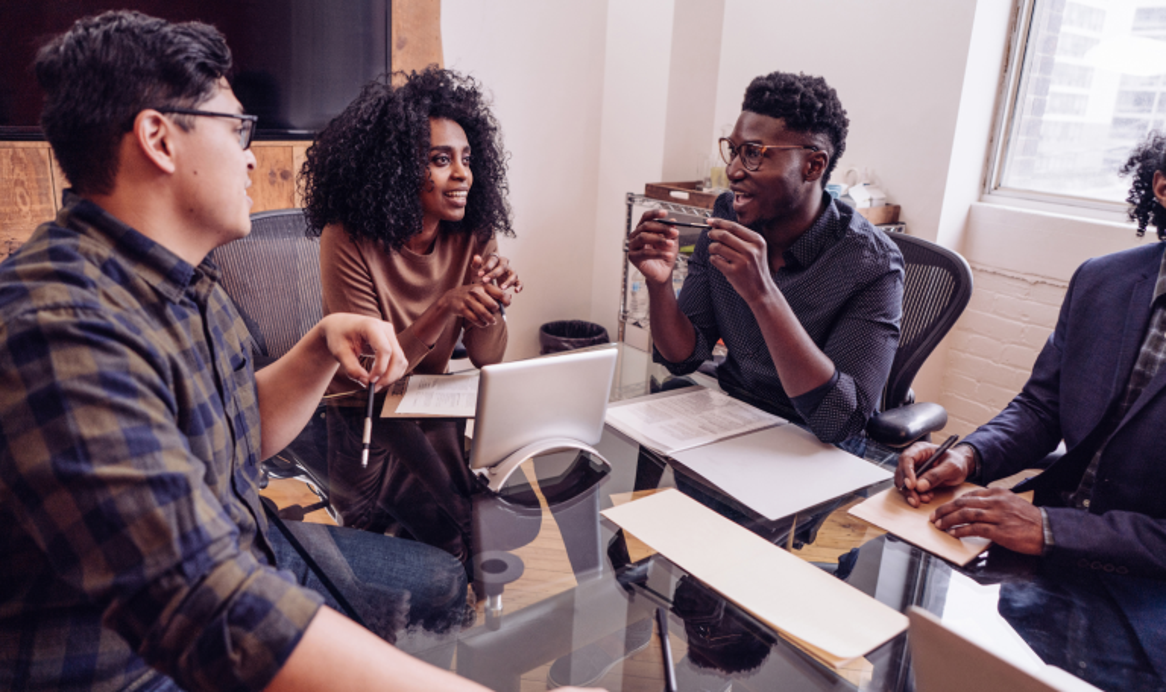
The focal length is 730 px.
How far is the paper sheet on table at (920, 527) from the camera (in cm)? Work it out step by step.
Edge pixels: (870, 496), (985, 550)
True size ~ 18.7 cm
Size in pixels = sqrt((985 - 870)**2 + (550 - 496)**2) = 127 px
Distance = focal length * true size / size in pixels = 730 * 18.7 / 127 = 107.5 cm
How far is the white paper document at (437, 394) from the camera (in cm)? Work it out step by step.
Edge pixels: (398, 405), (476, 406)
True size ~ 16.2 cm
Size in pixels = sqrt((476 - 398)**2 + (406 - 405)**2) = 78 px
Distance = focal length * true size / size in pixels = 730 * 16.2 / 78 = 151.6 cm
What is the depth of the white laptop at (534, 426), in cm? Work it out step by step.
Edge pixels: (474, 417), (605, 417)
True size ~ 21.4 cm
Size in pixels = 605 - 474 = 131 px
Distance = focal length * true size / size in pixels = 730 * 21.4 / 131 = 119.3 cm
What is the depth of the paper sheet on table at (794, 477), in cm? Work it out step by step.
Edge pixels: (670, 455), (891, 476)
True size ~ 37.3 cm
Size in pixels = sqrt((891 - 670)**2 + (476 - 455)**2) = 222 px
Distance = focal length * true size / size in pixels = 730 * 37.3 / 222 = 122.7 cm
